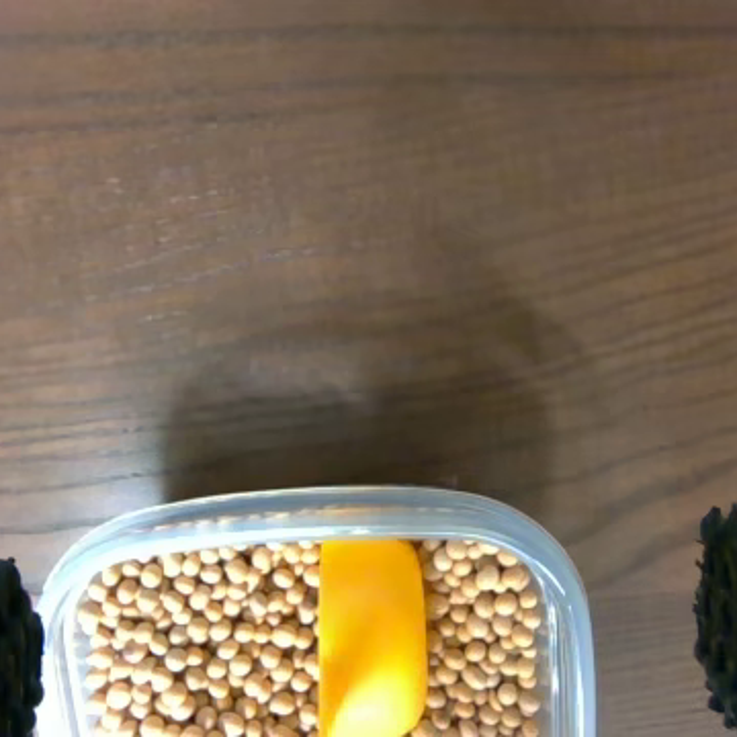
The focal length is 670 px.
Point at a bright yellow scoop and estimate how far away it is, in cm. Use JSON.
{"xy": [373, 596], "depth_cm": 18.8}
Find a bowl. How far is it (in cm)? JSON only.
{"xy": [404, 512], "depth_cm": 18.4}
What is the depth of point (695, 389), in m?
0.247
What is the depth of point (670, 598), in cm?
26.1
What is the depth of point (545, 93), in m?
0.232
